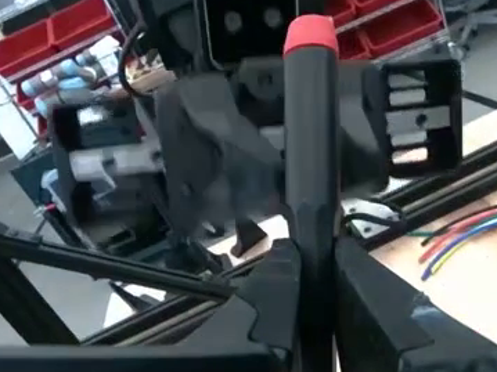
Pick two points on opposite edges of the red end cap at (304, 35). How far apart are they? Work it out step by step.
Physical span ≈ 1.2 cm
Edges: (287, 37), (336, 34)
Apparent span = √((336 - 287)² + (37 - 34)²) = 49 px
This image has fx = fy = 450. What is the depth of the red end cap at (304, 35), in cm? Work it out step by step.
Distance from the camera = focal length × physical span / apparent span = 450 × 1.2 / 49 = 11.0 cm
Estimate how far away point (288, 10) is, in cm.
20.6
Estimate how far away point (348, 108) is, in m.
0.176
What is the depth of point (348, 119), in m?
0.169
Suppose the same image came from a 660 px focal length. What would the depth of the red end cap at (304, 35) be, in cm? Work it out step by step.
Distance from the camera = focal length × physical span / apparent span = 660 × 1.2 / 49 = 16.2 cm
